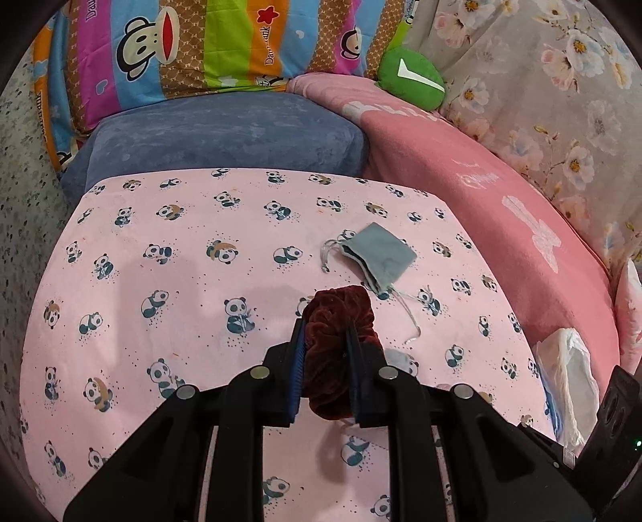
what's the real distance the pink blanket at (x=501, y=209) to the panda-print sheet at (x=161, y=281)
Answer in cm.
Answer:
60 centimetres
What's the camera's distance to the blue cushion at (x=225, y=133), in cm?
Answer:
42 centimetres
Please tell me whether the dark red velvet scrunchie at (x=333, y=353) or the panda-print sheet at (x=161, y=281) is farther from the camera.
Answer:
the panda-print sheet
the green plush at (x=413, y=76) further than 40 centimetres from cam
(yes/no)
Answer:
yes
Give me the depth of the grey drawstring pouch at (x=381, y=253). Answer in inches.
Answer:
11 inches
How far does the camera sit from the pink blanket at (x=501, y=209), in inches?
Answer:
17 inches
